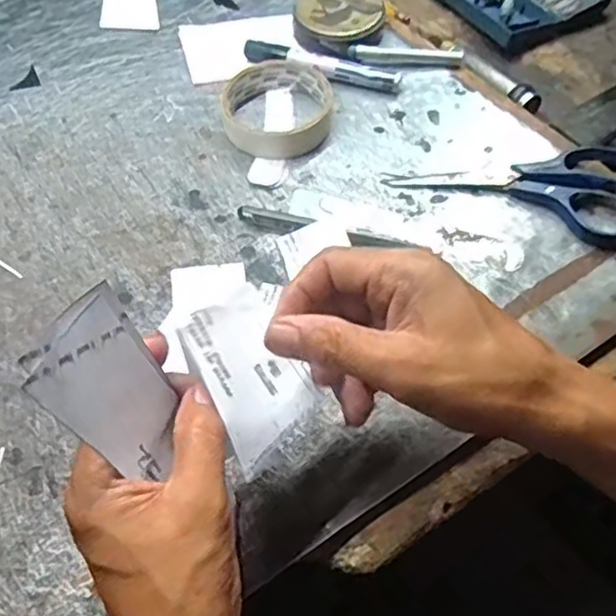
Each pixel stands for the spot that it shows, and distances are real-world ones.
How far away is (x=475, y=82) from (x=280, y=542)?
1.282 feet

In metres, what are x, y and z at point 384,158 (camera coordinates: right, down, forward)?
(0.056, -0.110, 0.493)

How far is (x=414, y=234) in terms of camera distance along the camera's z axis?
1.475ft

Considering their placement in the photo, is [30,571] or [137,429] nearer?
[137,429]

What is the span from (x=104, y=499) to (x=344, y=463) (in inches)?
5.57

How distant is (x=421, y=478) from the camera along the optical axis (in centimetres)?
35.4

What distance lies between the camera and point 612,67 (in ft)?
1.953

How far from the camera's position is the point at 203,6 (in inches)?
23.79

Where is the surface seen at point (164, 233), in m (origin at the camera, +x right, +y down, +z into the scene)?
(-0.099, -0.051, 0.456)

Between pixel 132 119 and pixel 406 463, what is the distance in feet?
1.114

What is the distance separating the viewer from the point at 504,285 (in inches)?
16.71

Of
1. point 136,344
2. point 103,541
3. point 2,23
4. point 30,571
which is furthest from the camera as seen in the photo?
point 2,23

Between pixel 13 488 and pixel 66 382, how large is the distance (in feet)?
0.502

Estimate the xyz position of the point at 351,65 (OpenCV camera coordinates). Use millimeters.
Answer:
(35, -194, 532)

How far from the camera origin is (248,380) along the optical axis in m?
0.315

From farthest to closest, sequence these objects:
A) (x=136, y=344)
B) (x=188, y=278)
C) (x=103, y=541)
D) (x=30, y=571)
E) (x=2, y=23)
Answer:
(x=2, y=23)
(x=188, y=278)
(x=30, y=571)
(x=136, y=344)
(x=103, y=541)

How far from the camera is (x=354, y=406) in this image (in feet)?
1.048

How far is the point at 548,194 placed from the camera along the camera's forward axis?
17.63 inches

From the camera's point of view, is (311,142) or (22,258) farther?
(311,142)

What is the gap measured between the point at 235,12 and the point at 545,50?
283 mm

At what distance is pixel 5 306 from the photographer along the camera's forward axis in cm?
42.2

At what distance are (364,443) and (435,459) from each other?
3.9 centimetres
